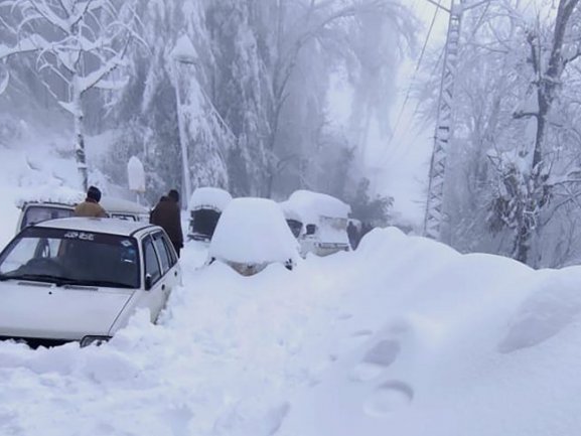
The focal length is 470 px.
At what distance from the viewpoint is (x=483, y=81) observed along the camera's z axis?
2524 centimetres

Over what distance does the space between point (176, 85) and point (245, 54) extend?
16.8 ft

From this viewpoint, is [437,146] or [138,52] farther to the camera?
[138,52]

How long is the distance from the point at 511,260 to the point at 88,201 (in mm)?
5856

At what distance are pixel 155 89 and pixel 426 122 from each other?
15505 mm

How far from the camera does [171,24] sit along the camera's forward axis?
23775 mm

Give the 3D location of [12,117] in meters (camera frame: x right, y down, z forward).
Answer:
(-16.13, -5.84, 27.27)

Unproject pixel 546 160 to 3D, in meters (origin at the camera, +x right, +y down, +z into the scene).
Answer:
(8.02, -1.80, 14.80)

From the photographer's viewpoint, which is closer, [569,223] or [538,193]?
[538,193]

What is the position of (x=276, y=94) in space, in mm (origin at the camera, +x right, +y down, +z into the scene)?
(-926, -8050, 30606)

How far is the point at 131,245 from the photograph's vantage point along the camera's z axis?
4.96 meters

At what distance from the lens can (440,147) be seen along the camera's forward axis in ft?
34.8

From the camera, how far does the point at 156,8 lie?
23.4 meters

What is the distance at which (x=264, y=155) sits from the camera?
2739cm

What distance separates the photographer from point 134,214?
1001cm

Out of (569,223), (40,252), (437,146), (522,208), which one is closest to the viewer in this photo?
(40,252)

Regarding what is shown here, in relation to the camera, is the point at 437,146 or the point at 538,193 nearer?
the point at 437,146

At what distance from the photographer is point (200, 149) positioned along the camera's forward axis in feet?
78.9

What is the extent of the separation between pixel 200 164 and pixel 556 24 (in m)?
16.4

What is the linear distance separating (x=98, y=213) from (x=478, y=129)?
75.6 ft

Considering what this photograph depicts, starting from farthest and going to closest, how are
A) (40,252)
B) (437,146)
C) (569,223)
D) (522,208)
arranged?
(569,223)
(522,208)
(437,146)
(40,252)

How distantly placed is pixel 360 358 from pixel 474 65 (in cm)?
2273

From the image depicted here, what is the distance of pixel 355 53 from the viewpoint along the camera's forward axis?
109 ft
